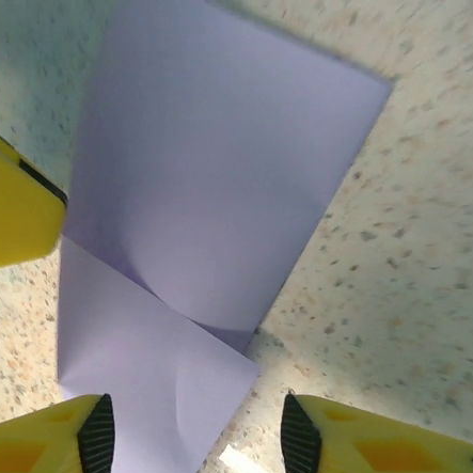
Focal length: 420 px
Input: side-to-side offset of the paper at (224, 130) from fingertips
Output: right: 1.1 centimetres
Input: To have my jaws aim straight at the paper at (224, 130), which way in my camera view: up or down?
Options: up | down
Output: up
